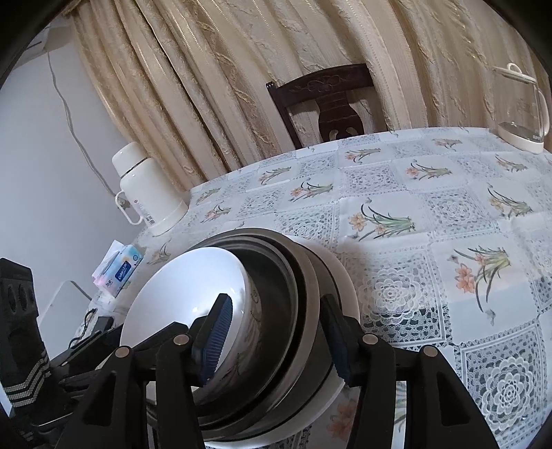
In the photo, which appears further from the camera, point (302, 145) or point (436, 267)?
point (302, 145)

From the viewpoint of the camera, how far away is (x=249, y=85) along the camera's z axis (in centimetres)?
63.0

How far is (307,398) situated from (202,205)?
0.498 metres

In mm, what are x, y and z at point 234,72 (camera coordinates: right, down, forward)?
(-161, -635, 593)

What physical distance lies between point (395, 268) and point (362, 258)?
3.6 cm

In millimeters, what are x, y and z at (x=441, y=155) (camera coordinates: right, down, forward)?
(294, -156, 274)

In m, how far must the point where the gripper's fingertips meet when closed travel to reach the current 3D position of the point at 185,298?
0.091

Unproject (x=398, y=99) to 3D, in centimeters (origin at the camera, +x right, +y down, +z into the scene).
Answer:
(35.9, -42.3, 44.6)

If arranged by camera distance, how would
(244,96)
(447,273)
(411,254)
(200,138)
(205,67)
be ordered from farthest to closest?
1. (200,138)
2. (244,96)
3. (205,67)
4. (411,254)
5. (447,273)

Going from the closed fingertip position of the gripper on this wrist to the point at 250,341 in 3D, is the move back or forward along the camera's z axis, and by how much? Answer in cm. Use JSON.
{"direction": "back", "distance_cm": 3.1}

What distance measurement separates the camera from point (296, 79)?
0.578 meters

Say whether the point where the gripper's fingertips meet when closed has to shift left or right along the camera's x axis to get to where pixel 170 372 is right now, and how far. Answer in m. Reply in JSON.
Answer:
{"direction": "left", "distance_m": 0.037}

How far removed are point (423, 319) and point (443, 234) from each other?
0.102m

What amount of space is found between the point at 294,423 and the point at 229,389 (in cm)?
3.9

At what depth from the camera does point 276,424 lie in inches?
3.09

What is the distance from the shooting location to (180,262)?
16.8cm

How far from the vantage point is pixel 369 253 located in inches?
7.93

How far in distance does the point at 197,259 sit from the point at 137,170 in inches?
16.19

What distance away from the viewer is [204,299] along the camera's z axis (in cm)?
17.2

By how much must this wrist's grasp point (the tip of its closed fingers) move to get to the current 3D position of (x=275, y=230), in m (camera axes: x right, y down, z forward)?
(-0.004, -0.054, 0.169)

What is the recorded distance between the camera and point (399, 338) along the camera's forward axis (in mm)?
130

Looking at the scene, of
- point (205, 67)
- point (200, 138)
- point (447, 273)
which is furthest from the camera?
point (200, 138)

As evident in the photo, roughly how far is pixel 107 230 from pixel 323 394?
3.705ft

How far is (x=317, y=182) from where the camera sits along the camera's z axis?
14.07 inches

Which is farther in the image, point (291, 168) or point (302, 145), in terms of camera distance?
point (302, 145)

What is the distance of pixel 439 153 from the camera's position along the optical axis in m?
0.281

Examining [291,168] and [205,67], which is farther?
[205,67]
